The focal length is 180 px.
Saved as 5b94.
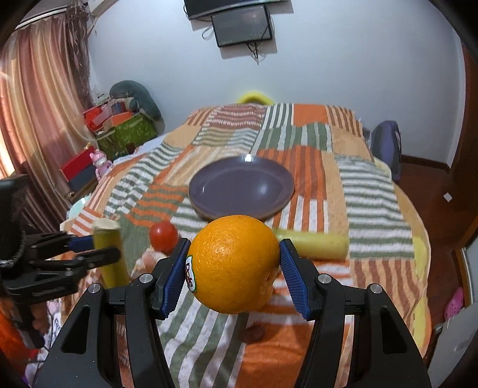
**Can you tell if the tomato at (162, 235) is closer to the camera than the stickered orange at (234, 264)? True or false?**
false

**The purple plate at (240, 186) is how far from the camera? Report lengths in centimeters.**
roughly 34.8cm

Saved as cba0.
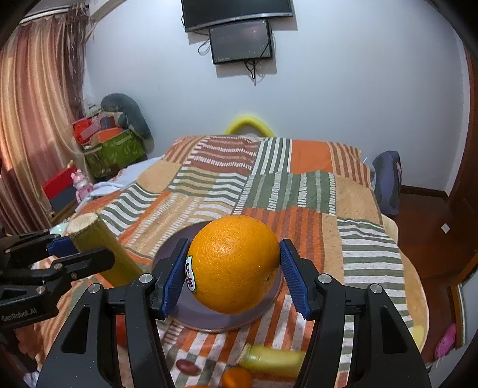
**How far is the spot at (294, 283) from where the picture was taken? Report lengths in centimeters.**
roughly 7.9cm

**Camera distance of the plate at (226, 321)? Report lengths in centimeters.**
roughly 19.0cm

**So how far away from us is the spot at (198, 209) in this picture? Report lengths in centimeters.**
roughly 39.3cm

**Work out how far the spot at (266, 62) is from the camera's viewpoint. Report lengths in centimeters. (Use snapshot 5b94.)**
roughly 105.2cm

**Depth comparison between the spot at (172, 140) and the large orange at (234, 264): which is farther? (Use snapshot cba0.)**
the spot at (172, 140)

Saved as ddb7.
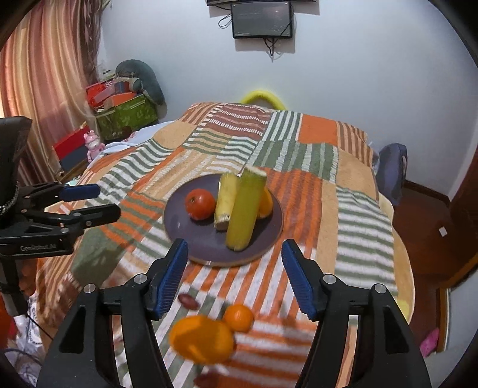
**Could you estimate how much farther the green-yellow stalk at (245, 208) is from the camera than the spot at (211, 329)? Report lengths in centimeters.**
roughly 9.4cm

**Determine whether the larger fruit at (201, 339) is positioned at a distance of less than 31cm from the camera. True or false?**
true

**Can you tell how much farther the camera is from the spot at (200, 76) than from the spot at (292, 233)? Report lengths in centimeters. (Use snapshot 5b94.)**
roughly 100.9cm

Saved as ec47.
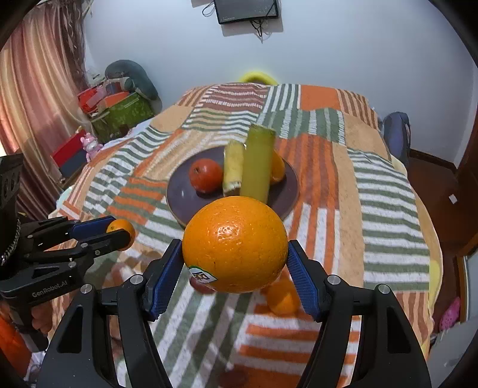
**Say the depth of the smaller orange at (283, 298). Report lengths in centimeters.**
roughly 14.8cm

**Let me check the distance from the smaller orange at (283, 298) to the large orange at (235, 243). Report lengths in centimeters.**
roughly 9.9cm

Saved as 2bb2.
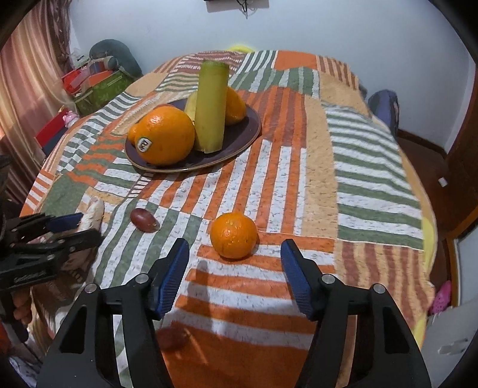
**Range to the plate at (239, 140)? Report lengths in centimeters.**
roughly 21.4cm

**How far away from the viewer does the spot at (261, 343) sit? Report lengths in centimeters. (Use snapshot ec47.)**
roughly 13.5cm

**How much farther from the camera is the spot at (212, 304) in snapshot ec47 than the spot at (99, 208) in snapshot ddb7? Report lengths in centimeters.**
3.3cm

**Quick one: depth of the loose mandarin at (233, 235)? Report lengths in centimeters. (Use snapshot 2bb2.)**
roughly 13.2cm

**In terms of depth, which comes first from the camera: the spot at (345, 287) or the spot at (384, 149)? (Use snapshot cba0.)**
the spot at (345, 287)

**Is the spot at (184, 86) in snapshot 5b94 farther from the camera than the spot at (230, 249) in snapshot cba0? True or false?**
true

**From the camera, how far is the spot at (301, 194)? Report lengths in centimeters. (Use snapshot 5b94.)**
roughly 30.4cm

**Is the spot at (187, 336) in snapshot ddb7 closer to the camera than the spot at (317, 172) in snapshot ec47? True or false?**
true

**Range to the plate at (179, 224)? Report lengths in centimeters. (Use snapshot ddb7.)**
roughly 28.6cm

